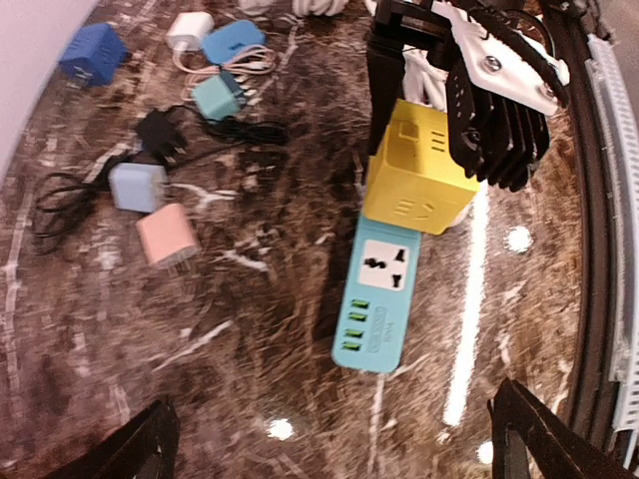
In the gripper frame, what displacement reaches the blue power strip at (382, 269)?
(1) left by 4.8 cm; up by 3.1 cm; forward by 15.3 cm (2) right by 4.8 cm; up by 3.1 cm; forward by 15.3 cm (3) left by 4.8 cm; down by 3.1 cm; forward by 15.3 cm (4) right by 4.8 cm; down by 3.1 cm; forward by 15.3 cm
(4) right by 4.8 cm; down by 3.1 cm; forward by 15.3 cm
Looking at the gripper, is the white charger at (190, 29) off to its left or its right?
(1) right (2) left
(2) left
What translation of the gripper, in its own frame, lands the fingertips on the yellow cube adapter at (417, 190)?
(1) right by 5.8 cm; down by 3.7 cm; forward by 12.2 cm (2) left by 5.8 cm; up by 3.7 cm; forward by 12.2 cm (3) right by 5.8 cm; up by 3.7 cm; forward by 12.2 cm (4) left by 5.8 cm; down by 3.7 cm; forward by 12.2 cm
(3) right by 5.8 cm; up by 3.7 cm; forward by 12.2 cm
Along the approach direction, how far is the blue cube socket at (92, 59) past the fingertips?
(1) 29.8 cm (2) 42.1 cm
(1) 29.8 cm
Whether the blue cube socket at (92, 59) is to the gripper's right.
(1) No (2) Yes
(1) No
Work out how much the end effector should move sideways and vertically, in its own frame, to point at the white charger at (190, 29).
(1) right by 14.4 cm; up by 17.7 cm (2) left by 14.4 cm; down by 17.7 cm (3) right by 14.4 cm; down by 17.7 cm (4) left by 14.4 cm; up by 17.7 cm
(4) left by 14.4 cm; up by 17.7 cm
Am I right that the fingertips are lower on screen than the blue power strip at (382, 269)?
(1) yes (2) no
(1) yes
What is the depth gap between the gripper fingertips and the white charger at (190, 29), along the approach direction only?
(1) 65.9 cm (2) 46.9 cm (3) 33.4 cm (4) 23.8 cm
(3) 33.4 cm
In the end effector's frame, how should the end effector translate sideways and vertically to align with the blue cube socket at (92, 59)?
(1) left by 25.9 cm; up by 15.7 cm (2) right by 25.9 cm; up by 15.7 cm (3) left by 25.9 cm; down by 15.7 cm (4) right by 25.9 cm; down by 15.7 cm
(1) left by 25.9 cm; up by 15.7 cm
